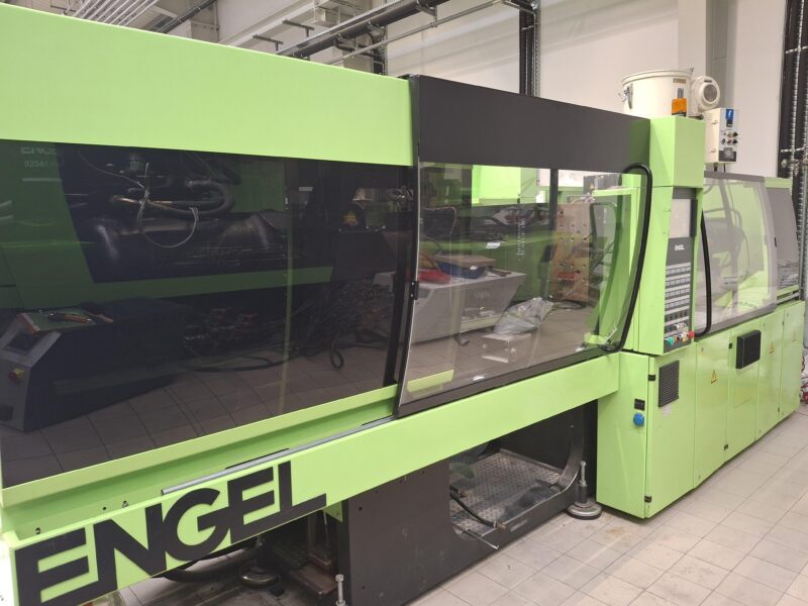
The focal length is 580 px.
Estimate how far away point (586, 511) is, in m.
3.139
